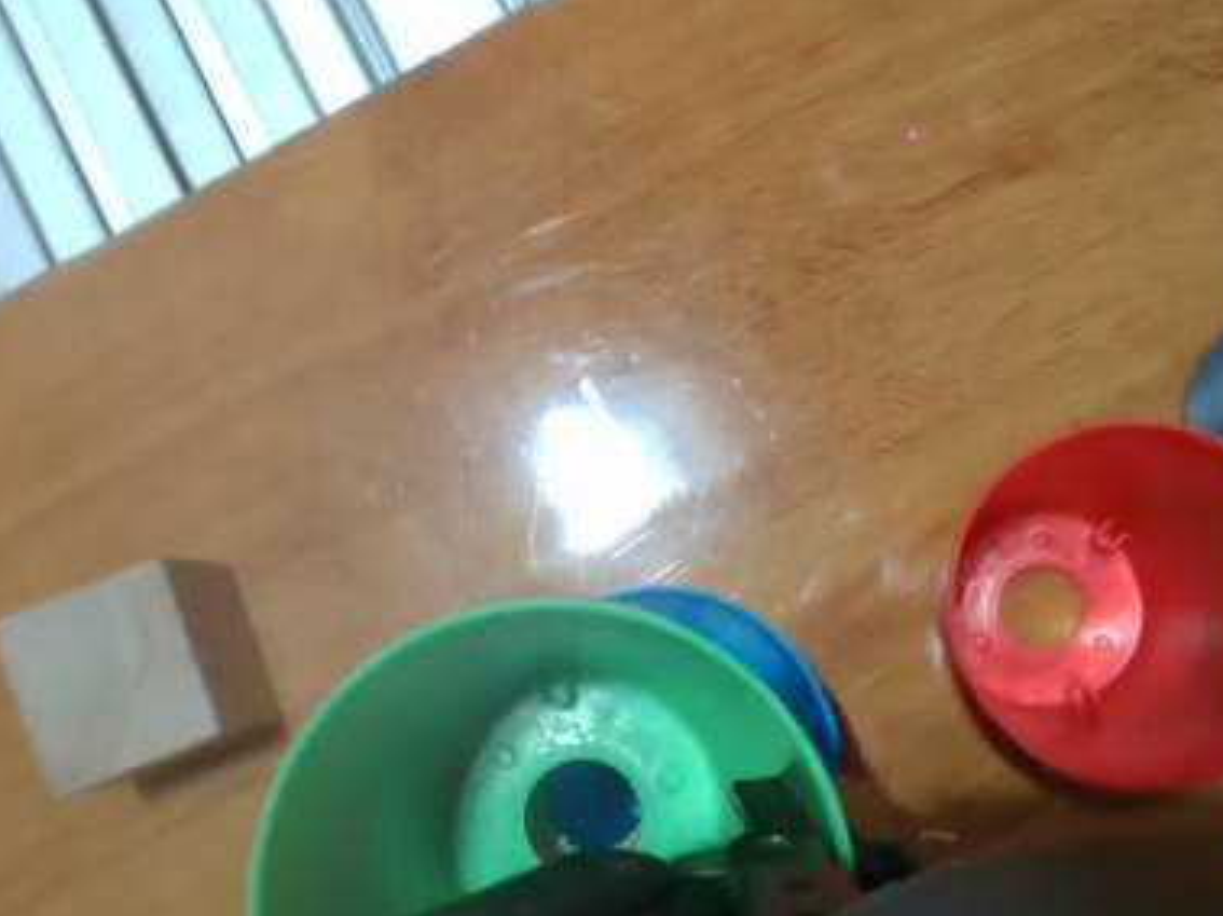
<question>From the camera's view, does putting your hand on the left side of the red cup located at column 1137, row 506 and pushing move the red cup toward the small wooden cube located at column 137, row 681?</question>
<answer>no</answer>
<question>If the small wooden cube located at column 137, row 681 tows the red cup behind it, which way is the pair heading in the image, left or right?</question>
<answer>left</answer>
